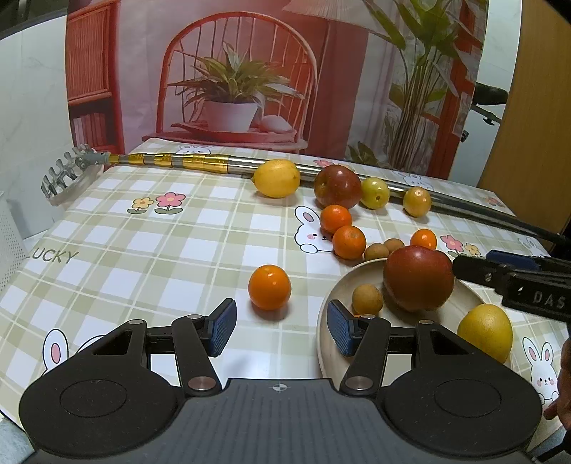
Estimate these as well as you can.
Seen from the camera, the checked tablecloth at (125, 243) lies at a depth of 262 millimeters.
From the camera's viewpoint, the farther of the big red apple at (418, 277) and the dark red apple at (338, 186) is the dark red apple.
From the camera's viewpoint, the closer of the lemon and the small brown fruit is the small brown fruit.
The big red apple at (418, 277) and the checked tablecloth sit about 297 millimeters from each other.
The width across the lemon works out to 64 millimeters.
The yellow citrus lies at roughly 160 millimeters from the camera.
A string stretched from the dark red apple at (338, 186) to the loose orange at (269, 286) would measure 181 millimeters.
